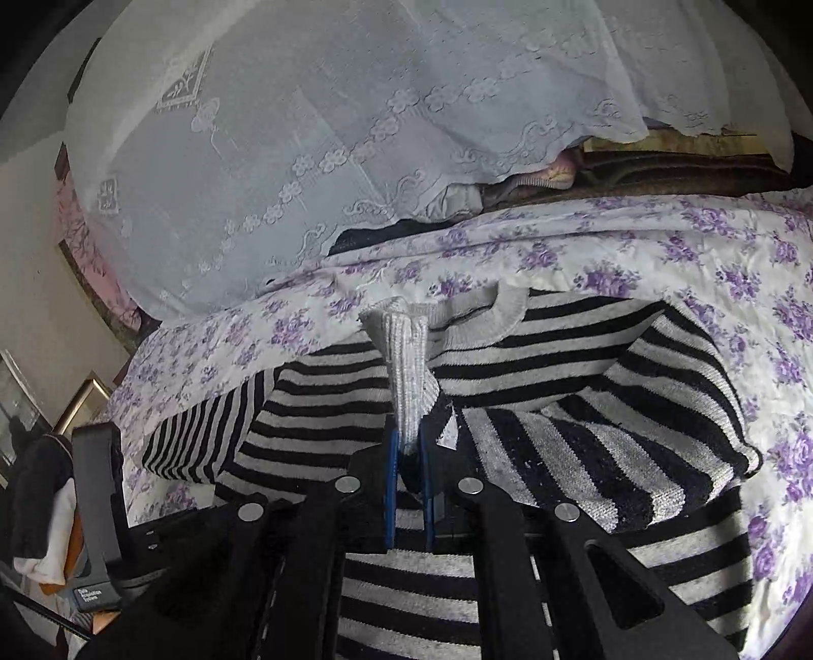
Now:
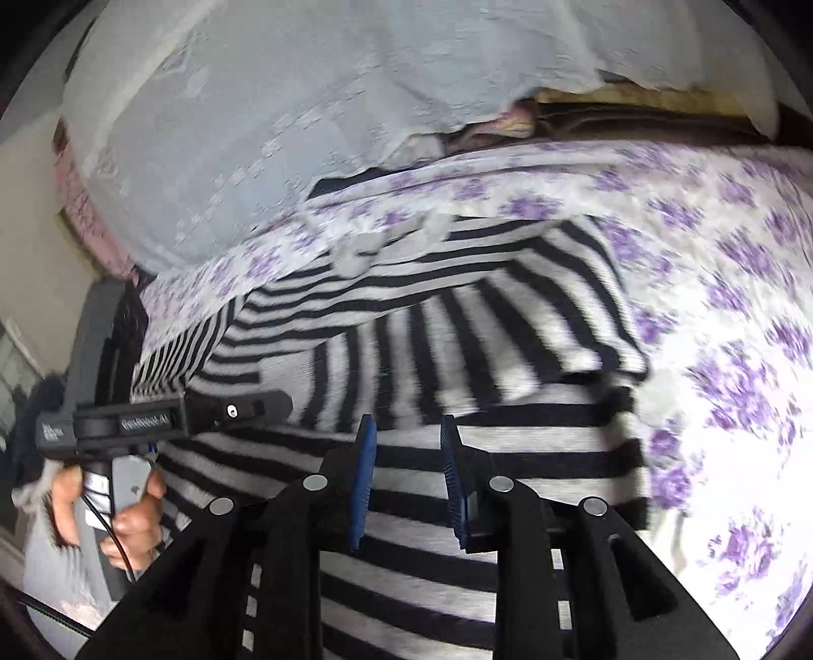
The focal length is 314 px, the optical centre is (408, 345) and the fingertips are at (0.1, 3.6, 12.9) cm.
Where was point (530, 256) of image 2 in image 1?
[647, 348]
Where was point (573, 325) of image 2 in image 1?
[713, 436]
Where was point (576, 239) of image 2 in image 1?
[687, 329]
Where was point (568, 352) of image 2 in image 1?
[715, 470]
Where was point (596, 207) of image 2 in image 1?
[672, 281]
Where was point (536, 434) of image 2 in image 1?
[667, 547]
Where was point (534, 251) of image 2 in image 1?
[647, 341]
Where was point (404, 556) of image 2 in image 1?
out of view
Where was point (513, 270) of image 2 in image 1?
[628, 364]
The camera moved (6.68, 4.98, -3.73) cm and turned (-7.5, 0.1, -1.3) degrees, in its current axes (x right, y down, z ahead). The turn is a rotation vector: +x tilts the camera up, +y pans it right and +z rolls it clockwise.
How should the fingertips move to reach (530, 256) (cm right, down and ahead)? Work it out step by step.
Match in image 1: (647, 348)
Lens distortion: too large to triangulate
Depth ~ 21.7 cm
Right of the camera ~ 9.2 cm
Down from the camera ~ -6.7 cm
Offset = (right, down, depth) - fingertips = (9.2, -6.7, 21.7) - (0.1, 3.6, 12.9) = (9.1, -10.3, 8.8) cm
Is that point where the fingertips would close? no
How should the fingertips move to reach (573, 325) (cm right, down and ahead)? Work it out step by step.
Match in image 1: (713, 436)
Lens distortion: too large to triangulate
Depth ~ 14.2 cm
Right of the camera ~ 8.3 cm
Down from the camera ~ -1.0 cm
Offset = (right, down, depth) - fingertips = (8.3, -1.0, 14.2) - (0.1, 3.6, 12.9) = (8.2, -4.6, 1.3) cm
Is that point where the fingertips would close? no
